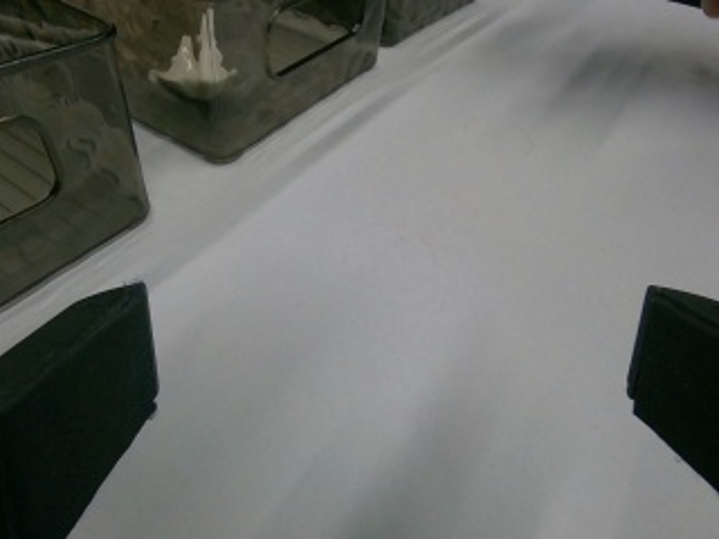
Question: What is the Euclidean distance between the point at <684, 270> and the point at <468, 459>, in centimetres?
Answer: 14.7

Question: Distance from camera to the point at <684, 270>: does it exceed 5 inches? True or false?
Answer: True

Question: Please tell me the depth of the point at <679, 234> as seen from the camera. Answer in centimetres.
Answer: 24.3

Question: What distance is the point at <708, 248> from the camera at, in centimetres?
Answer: 23.8

